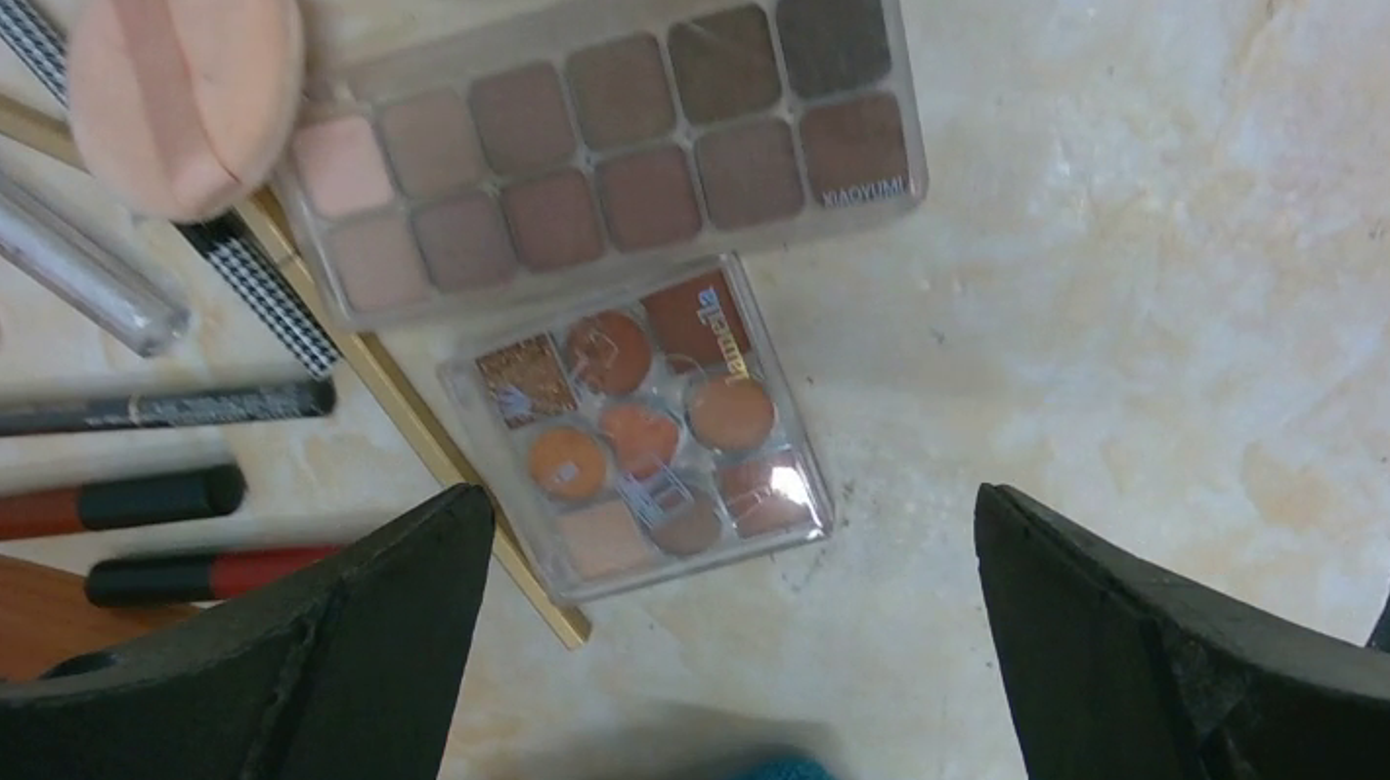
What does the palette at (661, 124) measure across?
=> About 5.4 centimeters.
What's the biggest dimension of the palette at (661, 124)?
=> Roughly 13.5 centimeters at its longest.
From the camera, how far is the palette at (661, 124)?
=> The palette at (661, 124) sits about 16.8 centimeters away.
